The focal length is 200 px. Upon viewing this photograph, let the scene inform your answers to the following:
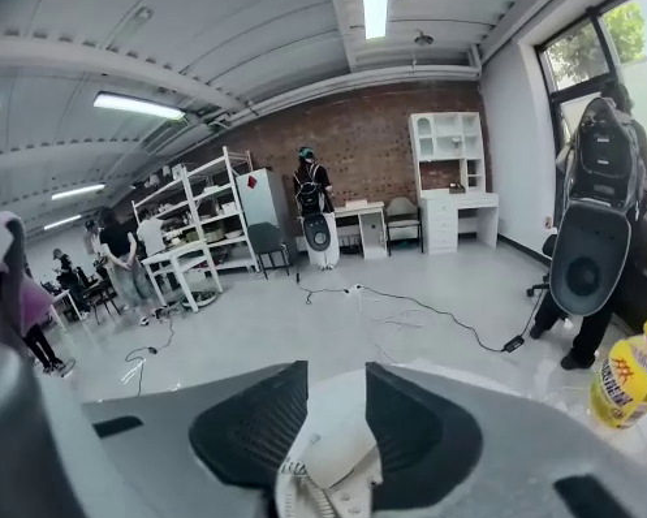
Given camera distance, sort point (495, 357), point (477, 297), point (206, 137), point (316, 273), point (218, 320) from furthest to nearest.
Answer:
1. point (206, 137)
2. point (316, 273)
3. point (218, 320)
4. point (477, 297)
5. point (495, 357)

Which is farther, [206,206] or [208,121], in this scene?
[206,206]

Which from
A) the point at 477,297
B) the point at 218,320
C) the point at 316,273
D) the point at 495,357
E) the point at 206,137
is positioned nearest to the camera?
the point at 495,357

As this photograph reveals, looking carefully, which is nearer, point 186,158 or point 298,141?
point 298,141

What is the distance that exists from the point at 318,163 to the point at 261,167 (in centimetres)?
103.0

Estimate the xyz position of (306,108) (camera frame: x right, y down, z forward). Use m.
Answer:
(-0.295, -2.403, 2.716)

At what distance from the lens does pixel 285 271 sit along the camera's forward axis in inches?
115.67

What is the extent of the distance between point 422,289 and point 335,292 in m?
0.887

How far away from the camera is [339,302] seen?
1.834m

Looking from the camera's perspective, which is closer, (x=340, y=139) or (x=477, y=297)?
(x=477, y=297)

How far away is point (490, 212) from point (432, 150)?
1203 millimetres

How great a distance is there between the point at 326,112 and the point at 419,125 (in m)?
1.426

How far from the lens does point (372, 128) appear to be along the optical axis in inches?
103.35

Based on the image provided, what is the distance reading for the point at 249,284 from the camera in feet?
9.008

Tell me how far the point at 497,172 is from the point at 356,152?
2.214m

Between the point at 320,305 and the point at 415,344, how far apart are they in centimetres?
96.3

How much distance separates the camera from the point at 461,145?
2.151 metres

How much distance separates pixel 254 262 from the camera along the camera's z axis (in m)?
3.164

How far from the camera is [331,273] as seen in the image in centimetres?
251.8

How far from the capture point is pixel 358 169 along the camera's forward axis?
2.899 metres

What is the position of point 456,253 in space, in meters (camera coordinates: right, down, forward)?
(1.801, -0.093, 2.336)

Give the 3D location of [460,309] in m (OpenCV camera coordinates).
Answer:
(1.102, 0.401, 1.344)

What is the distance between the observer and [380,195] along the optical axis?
2958 millimetres
